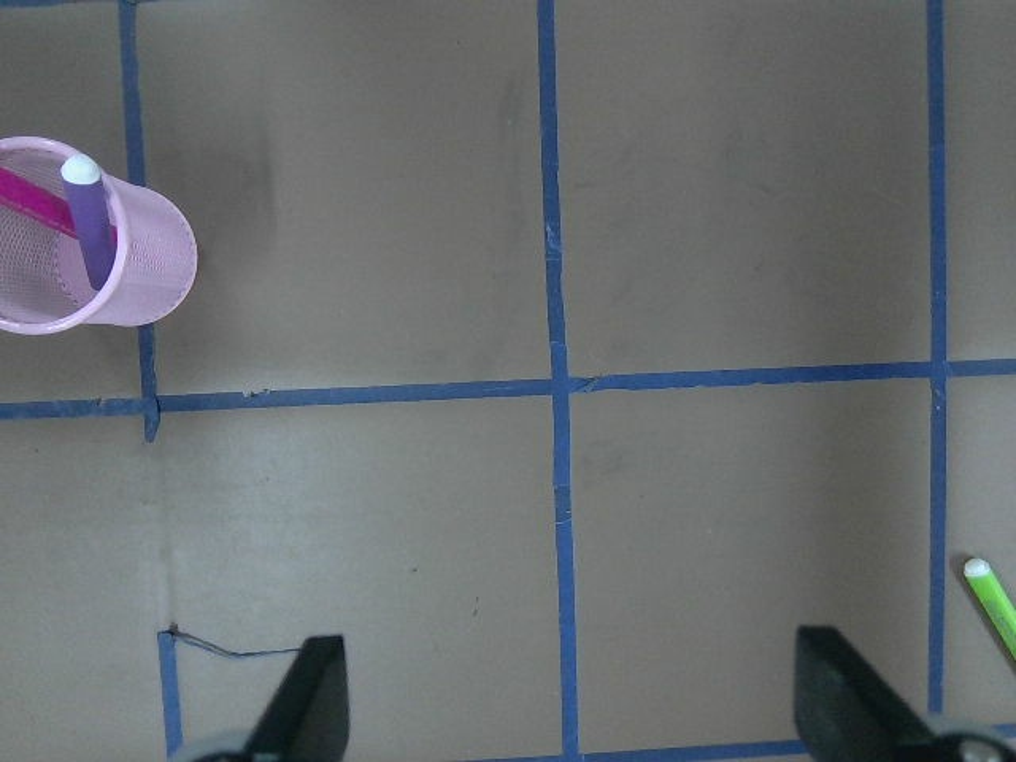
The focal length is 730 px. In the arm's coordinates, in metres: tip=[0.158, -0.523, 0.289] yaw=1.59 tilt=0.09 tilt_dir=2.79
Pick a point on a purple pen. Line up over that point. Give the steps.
Purple pen: at (83, 175)
Spot straight below the gripper: (517, 471)
Offset right in the image: about -0.193 m
Offset up in the image: about 0.151 m
Image right, in the arm's axes = (cos(yaw), sin(yaw)) = (cos(1.59), sin(1.59)) = (-0.019, 1.000)
Image up, in the arm's axes = (-sin(yaw), cos(yaw)) = (-1.000, -0.019)
Move = offset right * image right + offset up * image up = -0.193 * (-0.019, 1.000) + 0.151 * (-1.000, -0.019) = (-0.147, -0.196) m
New position = tip + move = (0.158, -0.523) + (-0.147, -0.196) = (0.011, -0.719) m
Distance to move = sqrt((-0.147)^2 + (-0.196)^2) = 0.245 m
Lined up before moving (within 0.02 m)? 0.245 >= 0.02, so no
